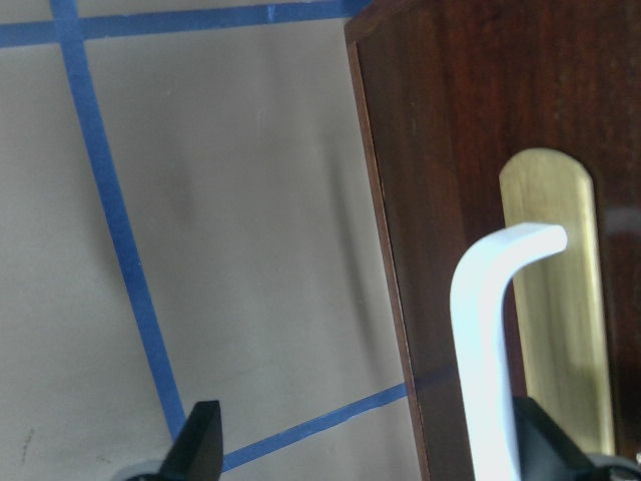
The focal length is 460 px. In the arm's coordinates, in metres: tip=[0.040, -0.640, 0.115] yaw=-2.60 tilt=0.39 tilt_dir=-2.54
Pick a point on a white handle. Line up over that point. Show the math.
White handle: at (484, 273)
Where the gripper would land: (268, 325)
Gap right in the picture ~ 0.023 m
Gap up in the picture ~ 0.050 m
Picture right, in the arm's axes = (cos(yaw), sin(yaw)) = (cos(-2.60), sin(-2.60)) = (-0.857, -0.516)
Picture up, in the arm's axes = (-sin(yaw), cos(yaw)) = (0.516, -0.857)
Move = gap right * picture right + gap up * picture up = 0.023 * (-0.857, -0.516) + 0.050 * (0.516, -0.857) = (0.006, -0.055) m
New position = tip + move = (0.040, -0.640) + (0.006, -0.055) = (0.046, -0.695) m
Distance to move = sqrt(0.006**2 + (-0.055)**2) = 0.055 m
Already lined up (within 0.02 m)? 0.055 >= 0.02, so no
